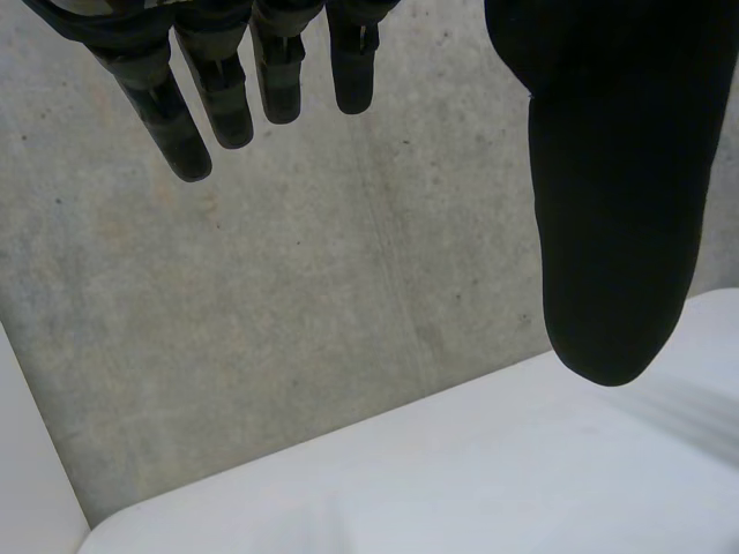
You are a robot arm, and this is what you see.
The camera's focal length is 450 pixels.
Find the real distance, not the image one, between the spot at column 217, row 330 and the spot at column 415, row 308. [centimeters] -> 32.3 centimeters
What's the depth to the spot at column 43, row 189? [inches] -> 24.8 inches
